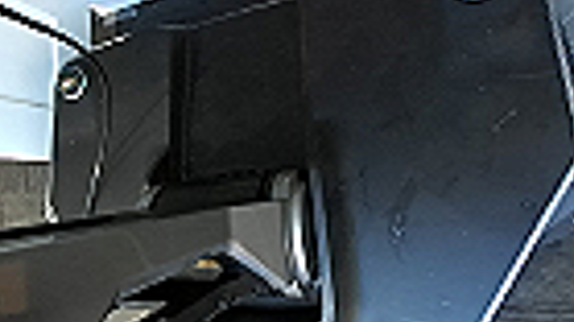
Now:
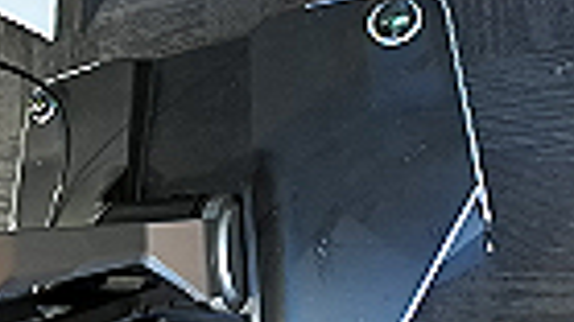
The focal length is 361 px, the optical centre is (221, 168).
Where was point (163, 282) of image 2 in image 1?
[243, 270]
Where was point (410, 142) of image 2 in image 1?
[498, 108]
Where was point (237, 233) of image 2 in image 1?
[305, 212]
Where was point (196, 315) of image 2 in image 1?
[254, 299]
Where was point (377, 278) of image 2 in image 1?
[462, 258]
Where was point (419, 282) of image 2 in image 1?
[514, 257]
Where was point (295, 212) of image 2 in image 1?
[364, 189]
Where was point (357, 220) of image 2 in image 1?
[436, 196]
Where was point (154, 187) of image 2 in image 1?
[200, 166]
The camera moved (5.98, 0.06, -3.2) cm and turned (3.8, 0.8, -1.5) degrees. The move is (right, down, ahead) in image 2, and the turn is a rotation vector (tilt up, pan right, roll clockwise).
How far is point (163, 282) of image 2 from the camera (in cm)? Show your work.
Match in image 1: (243, 270)
Lens distortion: small
Corrected for the turn = (243, 270) rotated by (-3.8, -0.8, 1.5) degrees = (235, 297)
Parallax in x = 235 - 163 = 72 px
Pixels from centre = 235 - 221 = 14 px
Depth = (focal length * move right - pixels from centre * move ahead) / parallax = (361 * 5.98 - 14 * (-3.2)) / 72 = (2158.78 - (-44.8)) / 72 = 2203.58 / 72 = 30.6 cm
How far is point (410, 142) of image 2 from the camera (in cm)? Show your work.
Match in image 1: (498, 108)
Lens distortion: small
Corrected for the turn = (498, 108) rotated by (-3.8, -0.8, 1.5) degrees = (489, 140)
Parallax in x = 489 - 410 = 79 px
Pixels from centre = 489 - 221 = 268 px
Depth = (focal length * move right - pixels from centre * move ahead) / parallax = (361 * 5.98 - 268 * (-3.2)) / 79 = (2158.78 - (-857.6)) / 79 = 3016.38 / 79 = 38.2 cm
